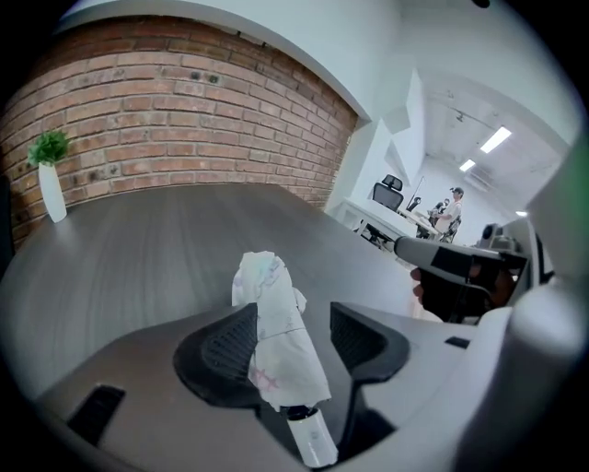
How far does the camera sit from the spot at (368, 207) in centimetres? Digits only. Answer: 105.3
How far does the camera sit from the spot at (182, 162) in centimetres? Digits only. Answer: 44.3
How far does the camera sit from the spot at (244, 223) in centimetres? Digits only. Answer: 37.6
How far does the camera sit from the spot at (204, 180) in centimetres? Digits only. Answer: 54.8
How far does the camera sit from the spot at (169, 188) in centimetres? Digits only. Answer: 43.5
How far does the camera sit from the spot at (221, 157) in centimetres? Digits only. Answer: 54.0
